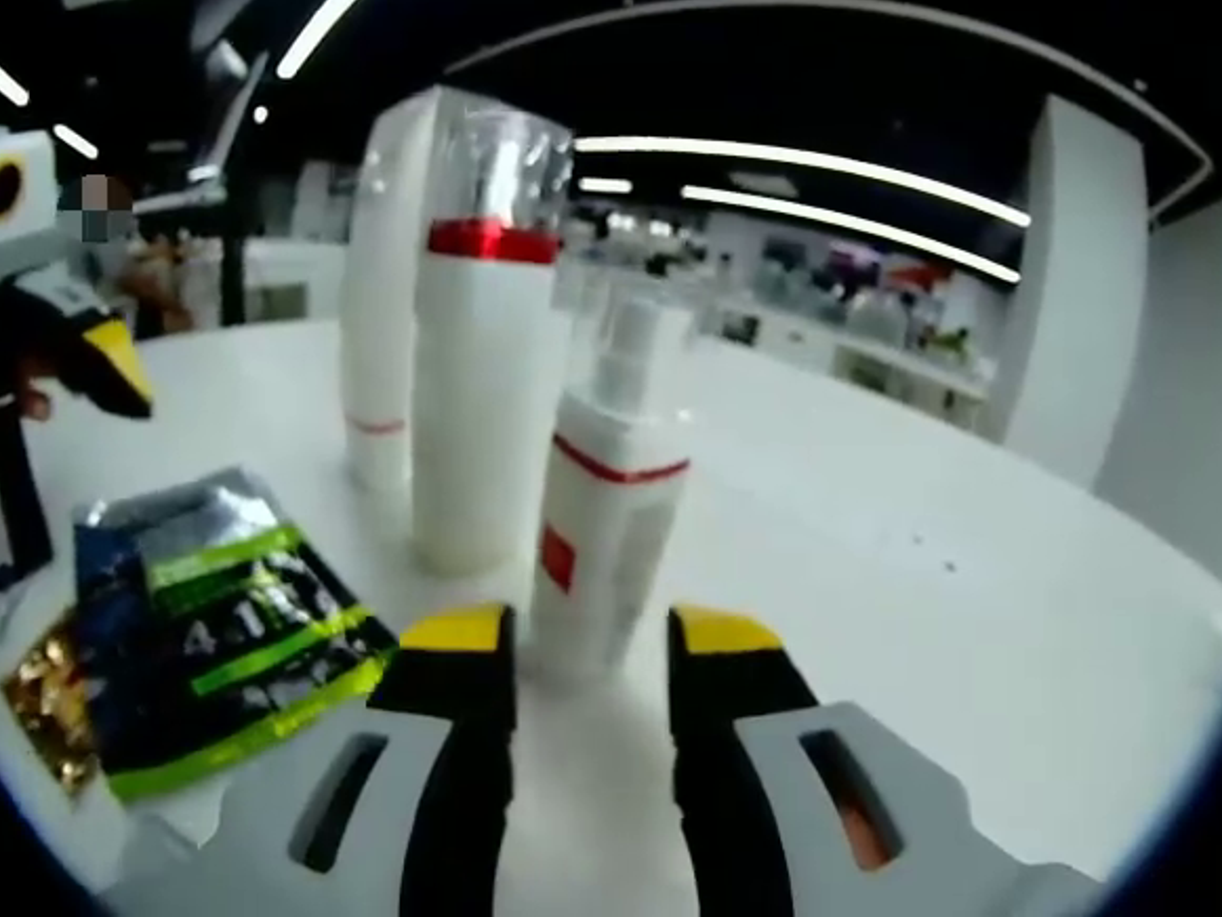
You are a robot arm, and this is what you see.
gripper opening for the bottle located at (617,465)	33mm
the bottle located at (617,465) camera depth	99mm
